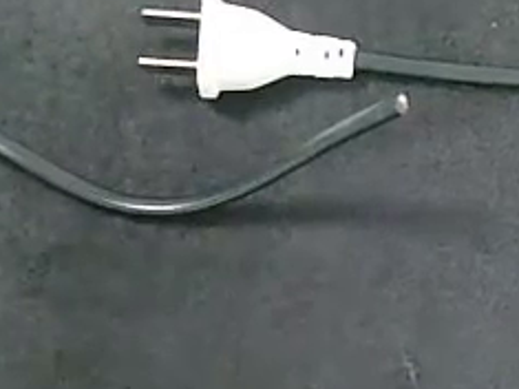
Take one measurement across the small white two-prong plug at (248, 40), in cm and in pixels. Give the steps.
Actual size ≈ 2.0 cm
Edge pixels: (231, 91), (258, 11)
Size in pixels = sqrt((258 - 231)^2 + (91 - 11)^2) = 84 px
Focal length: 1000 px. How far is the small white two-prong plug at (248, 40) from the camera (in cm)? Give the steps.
Depth = focal length * actual size / size in pixels = 1000 * 2.0 / 84 = 23.8 cm
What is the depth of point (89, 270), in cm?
24.4
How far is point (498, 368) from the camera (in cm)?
24.3
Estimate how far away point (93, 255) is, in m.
0.245
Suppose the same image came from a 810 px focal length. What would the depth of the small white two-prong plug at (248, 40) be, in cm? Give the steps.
Depth = focal length * actual size / size in pixels = 810 * 2.0 / 84 = 19.3 cm
